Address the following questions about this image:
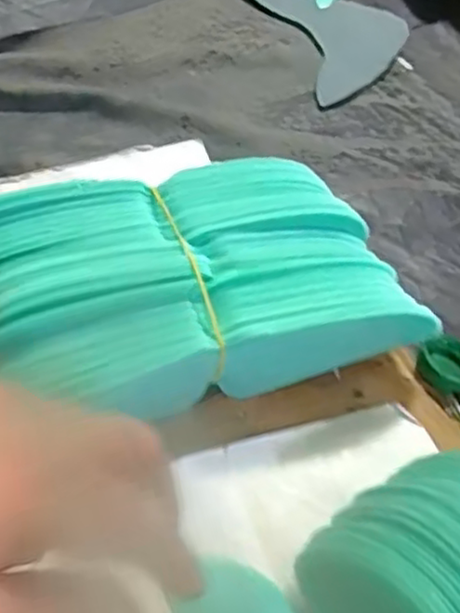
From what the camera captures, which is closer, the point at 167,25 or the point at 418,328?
the point at 418,328

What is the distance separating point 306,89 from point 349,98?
0.03 metres

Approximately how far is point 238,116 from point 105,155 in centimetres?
10.5

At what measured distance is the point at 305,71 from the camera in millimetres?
530

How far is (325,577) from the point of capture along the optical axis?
1.004 ft

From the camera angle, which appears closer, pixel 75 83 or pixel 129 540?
pixel 129 540

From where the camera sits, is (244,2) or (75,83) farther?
(244,2)

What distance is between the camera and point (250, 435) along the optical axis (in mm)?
357

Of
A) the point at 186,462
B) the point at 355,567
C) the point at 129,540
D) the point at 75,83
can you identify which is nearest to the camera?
the point at 129,540

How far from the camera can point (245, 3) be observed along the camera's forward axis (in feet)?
1.89

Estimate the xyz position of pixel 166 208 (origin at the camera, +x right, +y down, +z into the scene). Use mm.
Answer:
(-34, -54, 363)

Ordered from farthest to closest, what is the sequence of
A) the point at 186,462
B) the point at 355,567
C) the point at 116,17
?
the point at 116,17 → the point at 186,462 → the point at 355,567

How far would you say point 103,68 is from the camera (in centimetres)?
49.2

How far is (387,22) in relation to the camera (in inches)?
23.22

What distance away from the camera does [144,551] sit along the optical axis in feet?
0.77

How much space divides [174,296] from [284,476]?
10.1 centimetres

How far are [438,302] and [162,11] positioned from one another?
329mm

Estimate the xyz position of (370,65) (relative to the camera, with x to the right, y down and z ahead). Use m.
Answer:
(0.113, -0.196, 0.544)

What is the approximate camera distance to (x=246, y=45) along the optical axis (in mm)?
545

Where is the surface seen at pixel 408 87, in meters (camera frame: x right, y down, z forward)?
(0.143, -0.178, 0.550)

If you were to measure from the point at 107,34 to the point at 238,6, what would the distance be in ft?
0.43

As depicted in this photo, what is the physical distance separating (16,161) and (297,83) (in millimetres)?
229

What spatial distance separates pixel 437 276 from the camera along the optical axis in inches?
17.61
